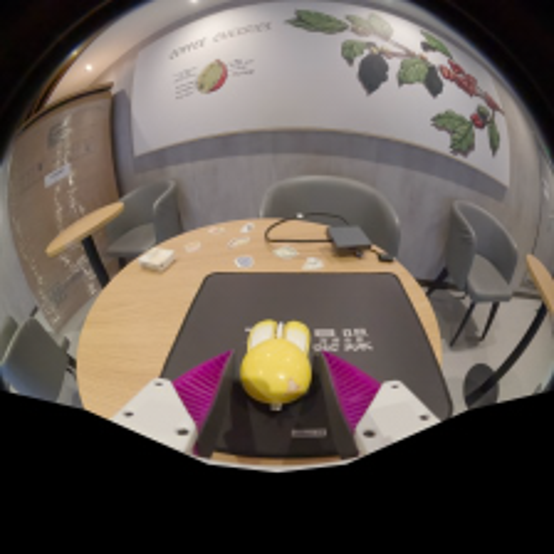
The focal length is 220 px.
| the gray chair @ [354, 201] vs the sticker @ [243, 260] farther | The gray chair. |
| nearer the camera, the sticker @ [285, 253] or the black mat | The black mat. |
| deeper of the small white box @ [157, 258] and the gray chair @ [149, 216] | The gray chair. |
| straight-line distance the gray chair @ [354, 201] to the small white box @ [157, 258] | 963 millimetres. |
